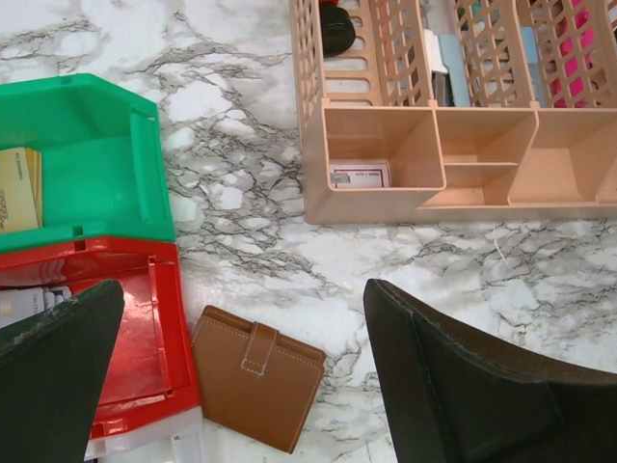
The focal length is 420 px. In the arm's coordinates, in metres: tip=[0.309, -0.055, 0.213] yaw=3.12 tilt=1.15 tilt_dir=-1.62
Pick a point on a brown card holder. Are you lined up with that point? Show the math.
Brown card holder: pixel (259, 368)
Where the gripper would land if lowered vertically: (236, 326)
Offset right in the image: about 0.018 m
Offset up in the image: about -0.033 m
Image right, in the arm's axes = (cos(yaw), sin(yaw)) = (cos(3.12), sin(3.12)) = (-1.000, 0.022)
Image up, in the arm's axes = (-sin(yaw), cos(yaw)) = (-0.022, -1.000)
Move = offset right * image right + offset up * image up = 0.018 * (-1.000, 0.022) + (-0.033) * (-0.022, -1.000) = (-0.017, 0.033) m
New position = tip + move = (0.309, -0.055) + (-0.017, 0.033) = (0.292, -0.022) m
Distance to move = sqrt((-0.017)^2 + 0.033^2) = 0.037 m
Lined up (within 0.02 m)? 0.037 >= 0.02, so no
